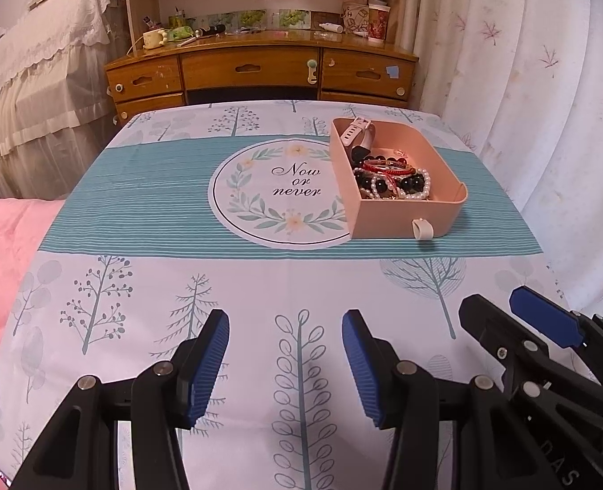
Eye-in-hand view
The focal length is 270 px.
* **nearer item, the point at (x=83, y=288) vs the point at (x=113, y=106):** The point at (x=83, y=288).
* **point-to-point distance the point at (x=452, y=249)–the point at (x=509, y=354):** 19.9 cm.
* **distance from camera to the point at (x=509, y=354):** 8.0 cm.
* **measured depth of the point at (x=325, y=280):** 23.1 cm.
